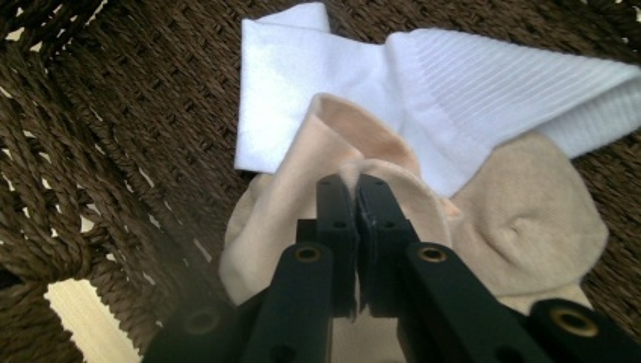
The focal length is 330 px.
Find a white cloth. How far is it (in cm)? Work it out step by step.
Pixel: (461, 89)
Edge pixels: (242, 81), (629, 132)
Apparent size = √((629 − 242)² + (132 − 81)²) = 390 px
Real size ≈ 18.6 cm
Depth = focal length × real size / apparent size = 330 × 18.6 / 390 = 15.7 cm
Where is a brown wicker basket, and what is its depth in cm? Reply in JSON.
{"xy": [118, 77], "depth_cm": 19.3}
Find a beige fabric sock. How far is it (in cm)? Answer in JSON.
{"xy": [519, 223], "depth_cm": 13.0}
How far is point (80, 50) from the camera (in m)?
0.20
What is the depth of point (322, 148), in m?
0.11
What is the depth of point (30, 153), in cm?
12.6
